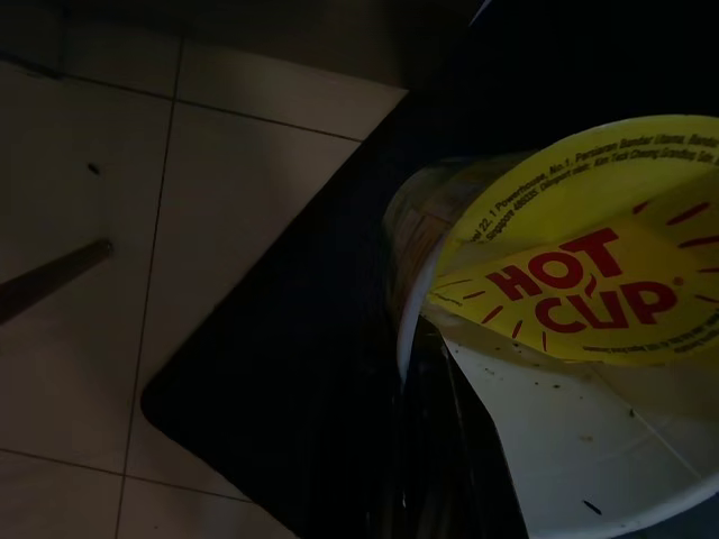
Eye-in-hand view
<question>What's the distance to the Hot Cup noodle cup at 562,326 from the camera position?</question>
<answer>Estimated at 13.5 centimeters.</answer>
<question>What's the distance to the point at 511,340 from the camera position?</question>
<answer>Estimated at 15.3 centimeters.</answer>
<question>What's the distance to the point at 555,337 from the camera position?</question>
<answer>Estimated at 13.7 centimeters.</answer>
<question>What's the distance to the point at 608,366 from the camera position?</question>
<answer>Estimated at 13.9 centimeters.</answer>
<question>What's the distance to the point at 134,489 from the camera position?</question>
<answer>Estimated at 79.8 centimeters.</answer>
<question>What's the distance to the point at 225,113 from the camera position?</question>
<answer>Estimated at 59.9 centimeters.</answer>
